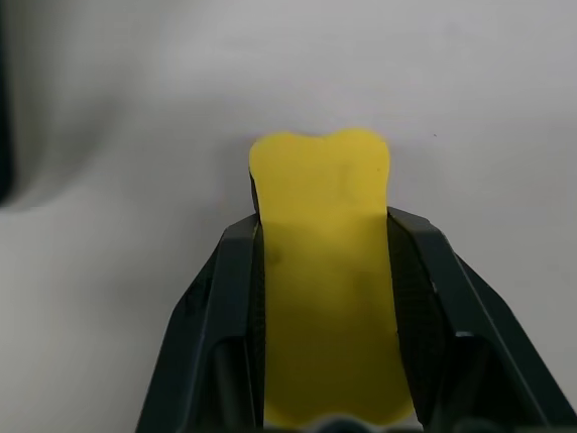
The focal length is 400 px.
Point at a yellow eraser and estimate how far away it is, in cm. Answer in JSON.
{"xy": [321, 242], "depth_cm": 9.0}
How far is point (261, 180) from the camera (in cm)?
9.4
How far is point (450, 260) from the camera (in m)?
0.07
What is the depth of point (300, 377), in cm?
8.0
